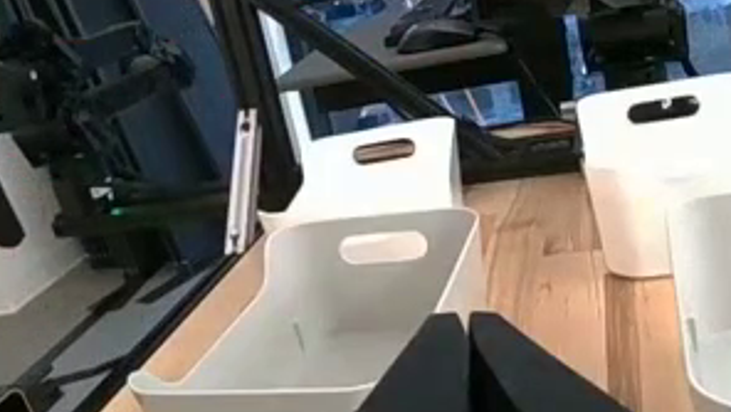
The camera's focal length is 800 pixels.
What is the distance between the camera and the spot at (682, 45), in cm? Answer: 69.5
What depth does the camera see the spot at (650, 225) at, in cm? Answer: 49.5
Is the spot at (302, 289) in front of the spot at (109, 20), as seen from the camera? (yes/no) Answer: yes
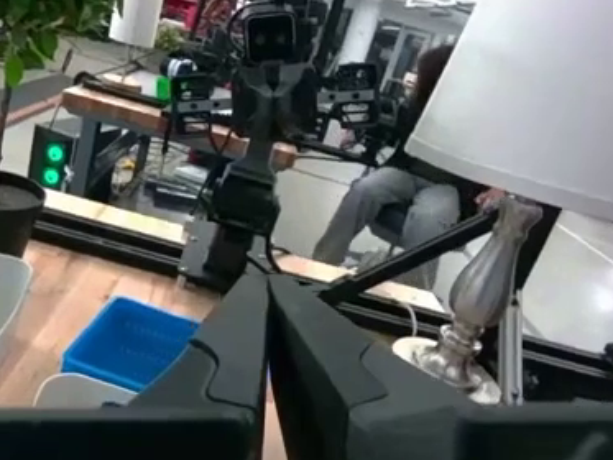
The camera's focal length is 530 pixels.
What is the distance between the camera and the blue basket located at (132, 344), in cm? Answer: 50.0
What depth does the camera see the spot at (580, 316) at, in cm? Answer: 313.3
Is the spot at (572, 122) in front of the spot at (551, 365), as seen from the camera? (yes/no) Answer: yes
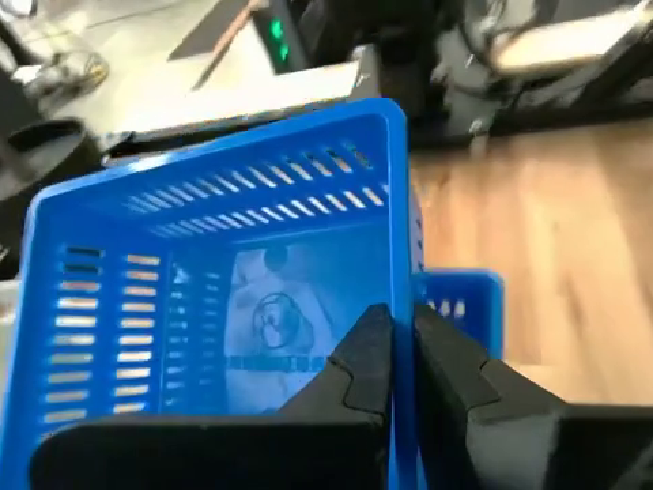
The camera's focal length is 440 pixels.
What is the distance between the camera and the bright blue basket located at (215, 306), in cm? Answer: 19.4
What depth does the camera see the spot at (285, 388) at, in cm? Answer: 16.8
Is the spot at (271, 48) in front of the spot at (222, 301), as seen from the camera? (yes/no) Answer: no
